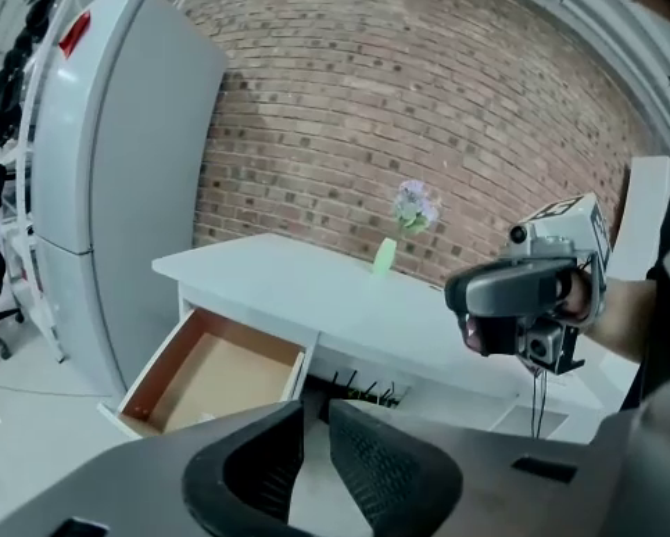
[INFO] the drawer at (214, 371) observed depth: 18 inches
[INFO] real distance the drawer at (214, 371) to the surface at (236, 221): 29 inches
[INFO] closest to lens, the surface at (236, 221) or the surface at (269, 372): the surface at (269, 372)
[INFO] 3D distance between the surface at (269, 372) and the surface at (362, 301): 12 inches
[INFO] the surface at (386, 192) depth value: 35 inches
[INFO] less depth (the surface at (362, 301) vs the surface at (359, 375)): the surface at (362, 301)
[INFO] distance from camera to the surface at (491, 183): 33 inches
[INFO] the surface at (319, 389) z-depth: 37 inches
